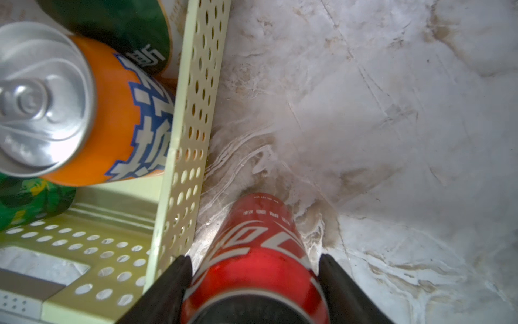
**A tool is carried from the orange can at (87, 117) straight over to the red can at (254, 282). Does it head left or right in the picture? Return JSON.**
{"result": "right"}

**In a horizontally flipped copy of this image, which side of the red can at (254, 282) would the orange can at (87, 117) be on, left or right? Return JSON.**
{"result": "right"}

